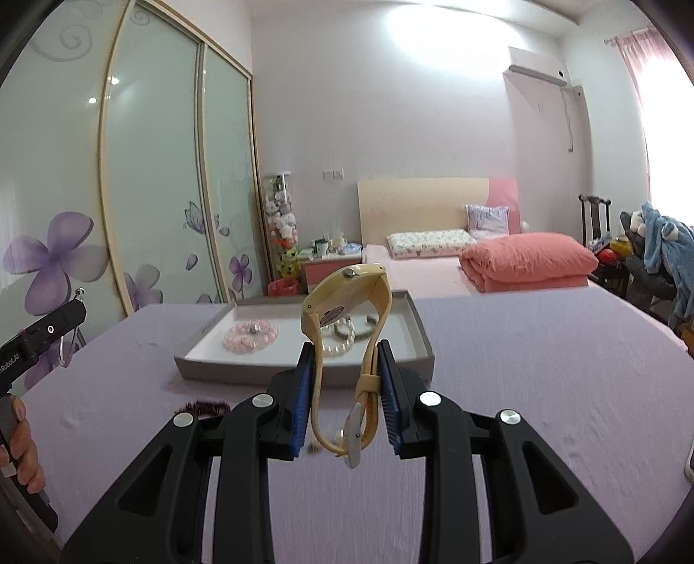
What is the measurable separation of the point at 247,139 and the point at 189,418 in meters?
2.52

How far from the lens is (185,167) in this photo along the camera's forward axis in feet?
4.16

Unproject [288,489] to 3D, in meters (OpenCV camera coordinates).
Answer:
(-0.047, 0.168, 0.164)

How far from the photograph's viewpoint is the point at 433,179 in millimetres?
2111

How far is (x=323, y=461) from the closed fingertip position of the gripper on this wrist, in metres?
0.14

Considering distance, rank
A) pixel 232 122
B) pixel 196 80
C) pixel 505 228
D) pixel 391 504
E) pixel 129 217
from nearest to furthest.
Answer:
pixel 391 504
pixel 129 217
pixel 196 80
pixel 232 122
pixel 505 228

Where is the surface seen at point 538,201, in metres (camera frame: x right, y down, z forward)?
(1.921, -0.809, 2.093)

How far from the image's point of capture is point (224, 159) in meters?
1.69

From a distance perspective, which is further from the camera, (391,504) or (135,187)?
(135,187)

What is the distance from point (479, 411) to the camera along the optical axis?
223mm

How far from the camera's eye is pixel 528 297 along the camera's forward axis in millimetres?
450

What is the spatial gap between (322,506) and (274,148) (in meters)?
2.54

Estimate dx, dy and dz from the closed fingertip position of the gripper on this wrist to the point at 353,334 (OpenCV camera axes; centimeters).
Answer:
(0.9, 4.0, 25.9)

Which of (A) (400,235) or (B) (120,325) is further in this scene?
(A) (400,235)

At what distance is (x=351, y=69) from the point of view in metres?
1.89

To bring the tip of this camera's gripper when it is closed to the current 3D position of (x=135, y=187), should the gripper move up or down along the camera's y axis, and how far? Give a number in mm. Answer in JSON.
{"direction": "up", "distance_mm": 471}

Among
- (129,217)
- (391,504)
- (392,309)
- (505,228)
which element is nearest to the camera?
(391,504)

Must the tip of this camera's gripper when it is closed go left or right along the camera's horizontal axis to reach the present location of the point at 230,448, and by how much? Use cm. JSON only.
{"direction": "left", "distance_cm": 3.0}

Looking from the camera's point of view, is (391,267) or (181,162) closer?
(181,162)

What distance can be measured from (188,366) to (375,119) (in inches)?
93.20

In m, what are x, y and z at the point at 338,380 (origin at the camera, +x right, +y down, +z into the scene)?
(-0.009, 0.109, 0.281)

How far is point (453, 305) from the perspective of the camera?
46.2 centimetres

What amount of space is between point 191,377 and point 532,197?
2.89 meters

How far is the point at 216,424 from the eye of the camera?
0.217 ft

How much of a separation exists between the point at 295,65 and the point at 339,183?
1.31 meters

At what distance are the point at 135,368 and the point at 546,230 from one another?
3.11m

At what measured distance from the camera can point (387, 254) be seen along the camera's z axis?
202.6cm
